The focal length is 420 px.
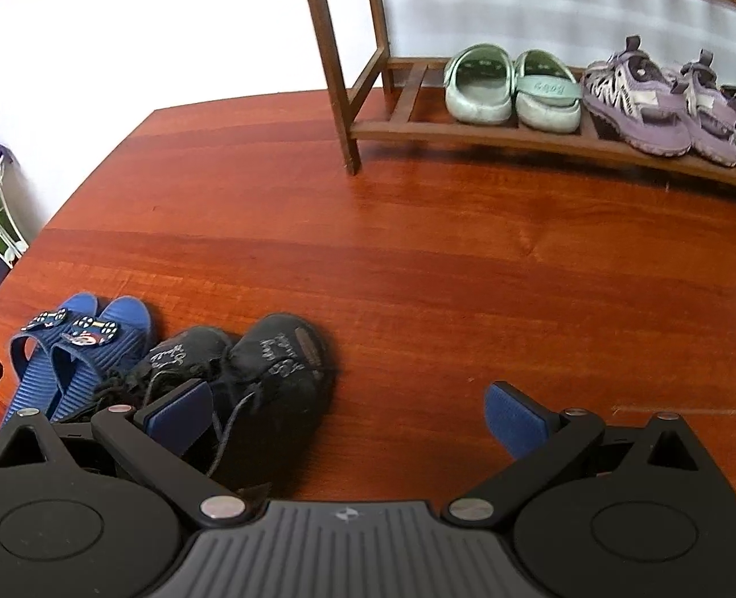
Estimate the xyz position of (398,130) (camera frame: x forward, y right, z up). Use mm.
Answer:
(418, 32, 175)

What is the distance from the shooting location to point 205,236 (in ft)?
1.44

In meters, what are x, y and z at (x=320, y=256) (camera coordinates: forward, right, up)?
(0.396, -0.045, 0.039)

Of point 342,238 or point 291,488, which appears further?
point 342,238

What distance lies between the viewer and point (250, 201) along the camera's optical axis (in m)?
0.47

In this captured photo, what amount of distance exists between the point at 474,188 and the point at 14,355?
1.684 feet

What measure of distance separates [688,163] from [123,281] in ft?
2.06

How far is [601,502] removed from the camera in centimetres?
5.4

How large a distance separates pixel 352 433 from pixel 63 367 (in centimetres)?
26.5

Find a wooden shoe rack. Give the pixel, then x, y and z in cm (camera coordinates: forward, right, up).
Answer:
(532, 140), at (38.2, 16.6, 15.6)

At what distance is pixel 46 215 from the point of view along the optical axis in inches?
45.02

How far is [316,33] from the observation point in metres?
0.34

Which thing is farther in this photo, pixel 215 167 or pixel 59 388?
pixel 215 167

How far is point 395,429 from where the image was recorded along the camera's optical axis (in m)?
0.28

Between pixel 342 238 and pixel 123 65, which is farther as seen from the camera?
pixel 123 65

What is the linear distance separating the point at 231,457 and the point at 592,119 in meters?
0.48

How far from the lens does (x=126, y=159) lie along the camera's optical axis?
1.992 ft

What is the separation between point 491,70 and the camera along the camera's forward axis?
424 millimetres
